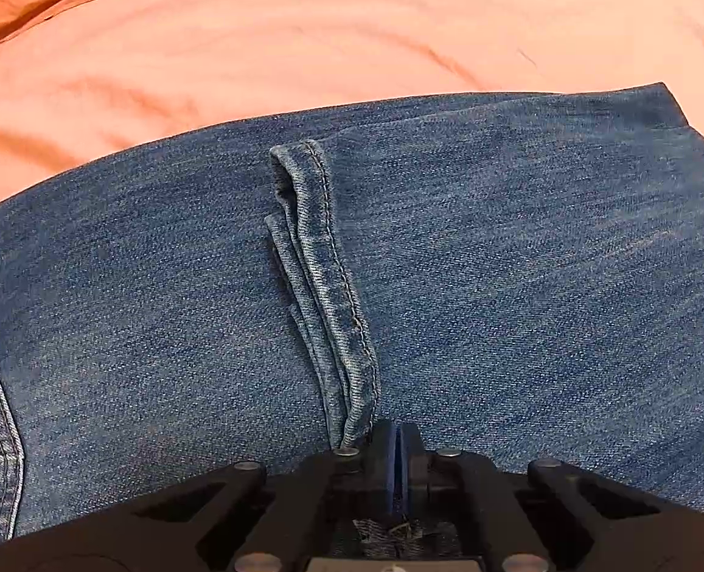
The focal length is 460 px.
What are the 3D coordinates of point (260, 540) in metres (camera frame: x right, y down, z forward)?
(-0.016, 0.041, 0.065)

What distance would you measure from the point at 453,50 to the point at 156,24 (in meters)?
0.255

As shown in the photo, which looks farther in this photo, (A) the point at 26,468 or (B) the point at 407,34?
(B) the point at 407,34

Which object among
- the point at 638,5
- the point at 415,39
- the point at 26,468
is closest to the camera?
the point at 26,468

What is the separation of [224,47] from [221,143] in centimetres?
14.0

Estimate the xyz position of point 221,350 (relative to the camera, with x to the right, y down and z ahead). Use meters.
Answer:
(-0.049, 0.023, 0.163)

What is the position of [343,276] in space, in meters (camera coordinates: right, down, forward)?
(-0.003, -0.003, 0.164)

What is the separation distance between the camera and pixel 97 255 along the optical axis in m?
0.183

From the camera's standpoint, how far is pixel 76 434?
147 millimetres

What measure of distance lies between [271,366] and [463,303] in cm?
7.5

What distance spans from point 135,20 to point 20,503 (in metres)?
0.396

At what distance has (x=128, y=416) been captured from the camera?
151 millimetres

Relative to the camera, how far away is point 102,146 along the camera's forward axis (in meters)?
0.241

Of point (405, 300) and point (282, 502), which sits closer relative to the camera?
point (282, 502)

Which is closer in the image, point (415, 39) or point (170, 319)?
point (170, 319)

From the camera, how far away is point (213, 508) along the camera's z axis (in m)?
0.075

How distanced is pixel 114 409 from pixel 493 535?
0.475 ft

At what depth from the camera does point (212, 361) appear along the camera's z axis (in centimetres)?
16.1

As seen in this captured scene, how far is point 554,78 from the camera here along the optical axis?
0.277 m

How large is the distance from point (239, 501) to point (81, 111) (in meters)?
0.304

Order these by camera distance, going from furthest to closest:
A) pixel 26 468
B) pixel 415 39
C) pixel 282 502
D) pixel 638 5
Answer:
pixel 638 5 → pixel 415 39 → pixel 26 468 → pixel 282 502

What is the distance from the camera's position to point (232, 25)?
0.311 metres

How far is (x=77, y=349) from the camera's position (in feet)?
0.535
